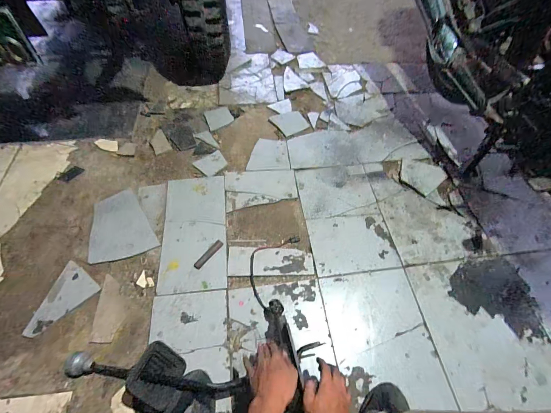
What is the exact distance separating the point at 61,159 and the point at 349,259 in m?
0.975

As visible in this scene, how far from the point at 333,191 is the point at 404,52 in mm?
887

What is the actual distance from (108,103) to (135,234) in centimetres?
58.7

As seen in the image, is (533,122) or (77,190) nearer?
(533,122)

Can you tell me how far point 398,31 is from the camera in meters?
1.412

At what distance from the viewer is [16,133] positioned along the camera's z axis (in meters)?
1.100

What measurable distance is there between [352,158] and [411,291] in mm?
477

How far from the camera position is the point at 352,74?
1266mm

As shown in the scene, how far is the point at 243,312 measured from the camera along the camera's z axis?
0.741m

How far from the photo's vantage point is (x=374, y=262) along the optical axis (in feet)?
2.680

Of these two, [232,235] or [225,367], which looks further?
[232,235]

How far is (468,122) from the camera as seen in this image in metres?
1.114

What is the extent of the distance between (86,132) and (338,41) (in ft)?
3.888

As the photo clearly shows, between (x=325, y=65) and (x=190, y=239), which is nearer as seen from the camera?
(x=190, y=239)

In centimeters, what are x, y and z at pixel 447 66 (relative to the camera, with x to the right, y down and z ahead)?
(51.1, -41.7, 85.5)

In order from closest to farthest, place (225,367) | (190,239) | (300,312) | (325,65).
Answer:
(225,367) → (300,312) → (190,239) → (325,65)

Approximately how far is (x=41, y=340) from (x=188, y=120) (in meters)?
0.797

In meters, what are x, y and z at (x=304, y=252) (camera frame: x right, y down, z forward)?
(0.083, 0.134, 0.840)

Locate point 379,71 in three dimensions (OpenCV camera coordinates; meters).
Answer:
(0.465, -0.605, 1.285)

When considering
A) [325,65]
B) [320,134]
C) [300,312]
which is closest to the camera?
[300,312]

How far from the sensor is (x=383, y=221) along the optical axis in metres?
0.892

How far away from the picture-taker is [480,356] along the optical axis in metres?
0.684

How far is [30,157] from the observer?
36.86 inches
